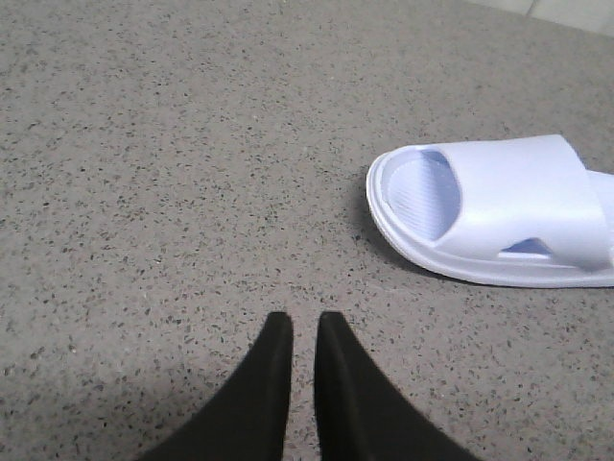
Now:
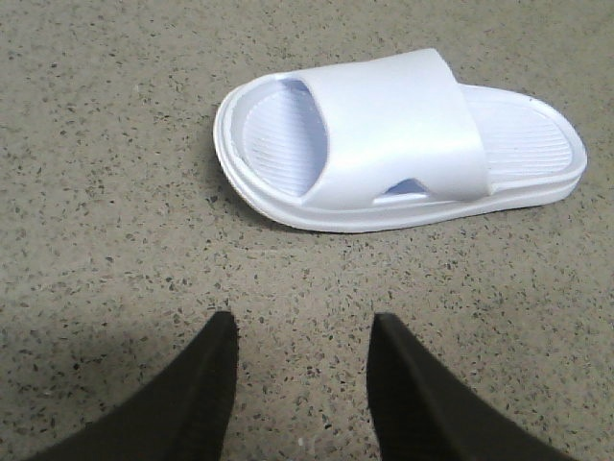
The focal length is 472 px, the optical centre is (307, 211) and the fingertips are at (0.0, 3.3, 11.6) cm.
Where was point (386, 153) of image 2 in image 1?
[512, 212]
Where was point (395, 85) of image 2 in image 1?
[523, 160]
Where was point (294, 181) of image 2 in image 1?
[425, 230]
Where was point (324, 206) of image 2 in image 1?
[453, 251]
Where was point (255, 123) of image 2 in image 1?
[397, 181]
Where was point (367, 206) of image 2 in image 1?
[492, 258]
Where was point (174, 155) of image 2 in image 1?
[329, 200]
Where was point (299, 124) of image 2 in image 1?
[432, 187]
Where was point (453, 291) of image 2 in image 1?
[571, 352]
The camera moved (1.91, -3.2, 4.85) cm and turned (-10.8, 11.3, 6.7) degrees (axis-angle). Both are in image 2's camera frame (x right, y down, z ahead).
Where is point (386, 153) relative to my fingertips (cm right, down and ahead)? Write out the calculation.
Same point in image 1: (512, 212)
Lens distortion: small
With the camera's turn undone = (512, 212) rotated by (10.8, -11.3, -6.7) degrees = (406, 107)
Parallax in y = 107 - 153 = -46 px
Pixels from centre = 107 - 211 = -104 px
Depth = (focal length * move down - pixels from centre * move ahead) / parallax = (472 * (-3.2) - (-104) * 4.85) / (-46) = (-1510.4 - (-504.4)) / (-46) = -1006 / (-46) = 21.9 cm
Right of the camera = (x - centre x) * depth / focal length = (386 - 307) * 21.9 / 472 = 3.7 cm
Down from the camera = (y - centre y) * depth / focal length = (153 - 211) * 21.9 / 472 = -2.7 cm
From the fingertips = (right, down, depth) - fingertips = (3.7, -2.7, 21.9) - (0.0, 3.3, 11.6) = (3.7, -6.0, 10.3) cm
Between the fingers? no
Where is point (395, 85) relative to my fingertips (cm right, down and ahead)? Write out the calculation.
Same point in image 1: (523, 160)
Lens distortion: small
With the camera's turn undone = (523, 160) rotated by (10.8, -11.3, -6.7) degrees = (413, 54)
Parallax in y = 54 - 85 = -31 px
Pixels from centre = 54 - 211 = -157 px
Depth = (focal length * move down - pixels from centre * move ahead) / parallax = (472 * (-3.2) - (-157) * 4.85) / (-31) = (-1510.4 - (-761.45)) / (-31) = -748.95 / (-31) = 24.2 cm
Right of the camera = (x - centre x) * depth / focal length = (395 - 307) * 24.2 / 472 = 4.5 cm
Down from the camera = (y - centre y) * depth / focal length = (85 - 211) * 24.2 / 472 = -6.5 cm
From the fingertips = (right, down, depth) - fingertips = (4.5, -6.5, 24.2) - (0.0, 3.3, 11.6) = (4.5, -9.8, 12.6) cm
Between the fingers? no
